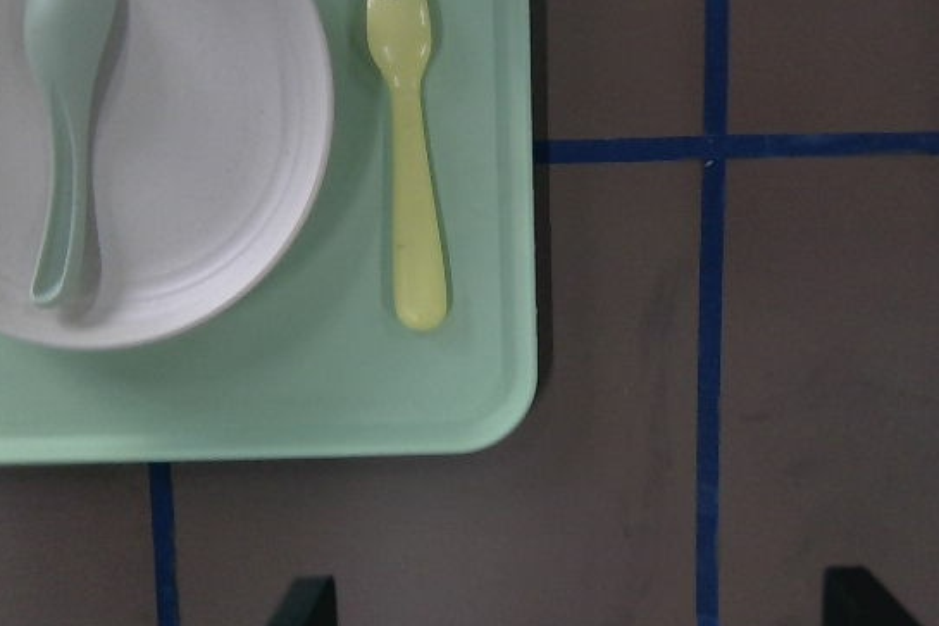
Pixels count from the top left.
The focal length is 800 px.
**how do i move the hand so it points straight at the plate at x=214, y=109, left/right and up/down
Report lengths in cm. Format: JSON Count right and up as positive.**
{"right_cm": -13.9, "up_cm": 11.9}

**Along the gripper's pointing direction, how far is the fingertip plane from the plate at x=214, y=109 (cm)? Format: JSON**
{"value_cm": 18.4}

